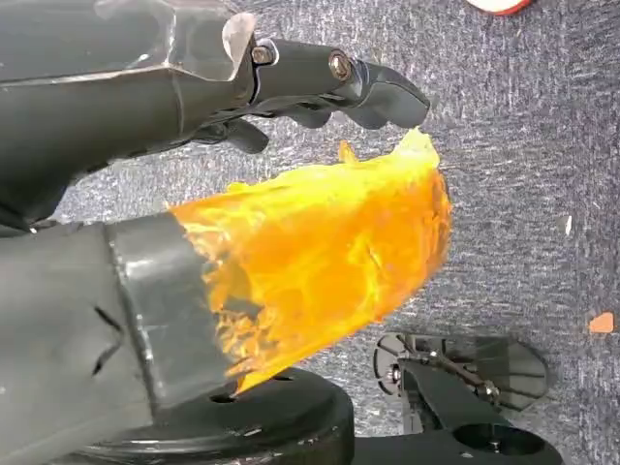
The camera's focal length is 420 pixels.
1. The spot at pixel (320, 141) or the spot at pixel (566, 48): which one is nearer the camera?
Should be the spot at pixel (566, 48).
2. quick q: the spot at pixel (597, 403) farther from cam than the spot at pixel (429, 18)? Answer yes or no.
no
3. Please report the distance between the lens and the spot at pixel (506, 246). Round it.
Approximately 60 centimetres.
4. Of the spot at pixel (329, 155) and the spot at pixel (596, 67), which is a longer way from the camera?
The spot at pixel (329, 155) is more distant.
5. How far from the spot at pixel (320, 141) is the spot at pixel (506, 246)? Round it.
Just about 38 centimetres.
